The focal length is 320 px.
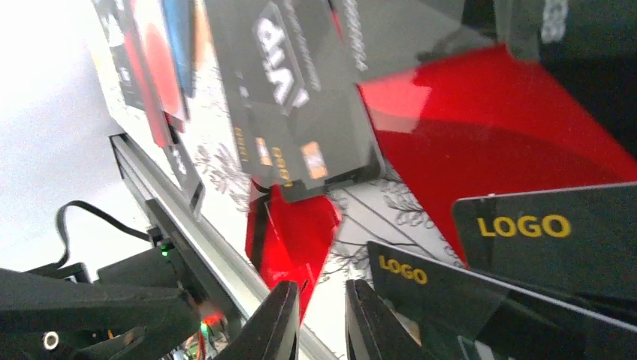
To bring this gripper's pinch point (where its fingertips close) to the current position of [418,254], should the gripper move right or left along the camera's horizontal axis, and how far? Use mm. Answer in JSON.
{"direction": "right", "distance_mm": 23}

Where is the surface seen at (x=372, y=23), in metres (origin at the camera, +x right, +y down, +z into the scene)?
(0.011, -0.035, 0.070)

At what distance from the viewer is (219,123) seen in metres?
0.156

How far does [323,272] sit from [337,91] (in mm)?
69

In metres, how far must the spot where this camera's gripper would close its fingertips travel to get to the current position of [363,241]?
0.020

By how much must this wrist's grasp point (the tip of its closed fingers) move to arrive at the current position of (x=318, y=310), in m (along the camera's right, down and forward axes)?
(-0.002, 0.019, 0.037)

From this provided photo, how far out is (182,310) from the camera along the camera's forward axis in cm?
10.0

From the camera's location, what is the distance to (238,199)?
0.546 ft

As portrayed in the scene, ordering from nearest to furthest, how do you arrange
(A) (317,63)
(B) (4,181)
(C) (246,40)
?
(A) (317,63) < (C) (246,40) < (B) (4,181)

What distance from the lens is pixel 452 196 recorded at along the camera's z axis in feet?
0.222

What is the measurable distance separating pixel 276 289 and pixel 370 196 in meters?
0.035

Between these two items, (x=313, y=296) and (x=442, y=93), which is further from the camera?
(x=313, y=296)

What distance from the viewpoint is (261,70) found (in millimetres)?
111

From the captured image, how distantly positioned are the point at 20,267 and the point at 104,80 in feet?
1.035

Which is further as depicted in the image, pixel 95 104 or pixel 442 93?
pixel 95 104

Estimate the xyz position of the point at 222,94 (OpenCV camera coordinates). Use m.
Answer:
(-0.043, -0.039, 0.142)

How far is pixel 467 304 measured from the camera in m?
0.072

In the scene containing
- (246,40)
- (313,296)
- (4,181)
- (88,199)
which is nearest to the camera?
(246,40)

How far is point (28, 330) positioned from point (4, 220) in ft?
1.625

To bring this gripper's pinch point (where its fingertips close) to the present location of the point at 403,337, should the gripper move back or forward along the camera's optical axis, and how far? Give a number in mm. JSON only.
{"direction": "back", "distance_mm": 36}

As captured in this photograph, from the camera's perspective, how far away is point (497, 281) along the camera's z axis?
6.5 cm

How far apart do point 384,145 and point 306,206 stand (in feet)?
0.152

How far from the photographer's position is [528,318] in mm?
62

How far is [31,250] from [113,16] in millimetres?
414

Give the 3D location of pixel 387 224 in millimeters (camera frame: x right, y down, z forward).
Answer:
(18, 11, 87)

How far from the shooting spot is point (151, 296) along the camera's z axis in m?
0.097
